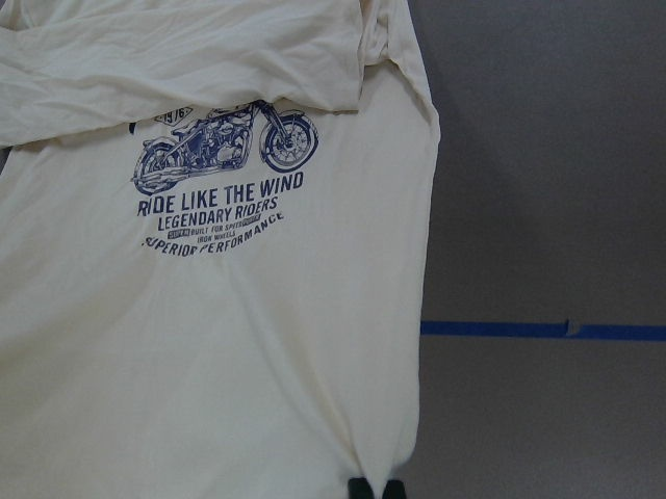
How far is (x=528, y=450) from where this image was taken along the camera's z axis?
1.091 ft

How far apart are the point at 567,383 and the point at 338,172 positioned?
0.217m

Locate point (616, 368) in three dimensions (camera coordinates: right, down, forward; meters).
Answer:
(0.191, 0.082, 0.325)

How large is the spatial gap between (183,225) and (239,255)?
6.1cm

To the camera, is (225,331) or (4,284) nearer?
(225,331)

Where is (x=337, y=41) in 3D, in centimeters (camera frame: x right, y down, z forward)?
(0.3, -15.9, 37.0)

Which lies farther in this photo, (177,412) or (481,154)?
(481,154)

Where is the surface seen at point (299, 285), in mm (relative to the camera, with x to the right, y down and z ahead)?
(-24, 26, 331)

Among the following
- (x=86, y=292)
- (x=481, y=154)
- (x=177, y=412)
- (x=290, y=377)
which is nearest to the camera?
(x=290, y=377)

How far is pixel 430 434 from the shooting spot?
0.350 metres

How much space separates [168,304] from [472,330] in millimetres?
230

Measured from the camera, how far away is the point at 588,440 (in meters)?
0.324

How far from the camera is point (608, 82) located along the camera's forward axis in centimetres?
34.7

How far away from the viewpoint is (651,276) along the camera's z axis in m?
0.325

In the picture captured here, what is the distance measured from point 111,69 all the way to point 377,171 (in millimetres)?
268

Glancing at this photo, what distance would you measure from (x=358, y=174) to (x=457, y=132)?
9.0 centimetres

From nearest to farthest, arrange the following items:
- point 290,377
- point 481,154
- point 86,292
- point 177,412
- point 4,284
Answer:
1. point 290,377
2. point 177,412
3. point 481,154
4. point 86,292
5. point 4,284

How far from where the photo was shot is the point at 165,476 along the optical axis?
0.322 meters

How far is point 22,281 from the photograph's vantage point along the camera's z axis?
0.411 meters

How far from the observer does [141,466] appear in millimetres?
333

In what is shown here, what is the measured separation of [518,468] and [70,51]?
51.7cm

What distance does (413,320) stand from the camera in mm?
273

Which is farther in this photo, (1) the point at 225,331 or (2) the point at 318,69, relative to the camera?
(2) the point at 318,69
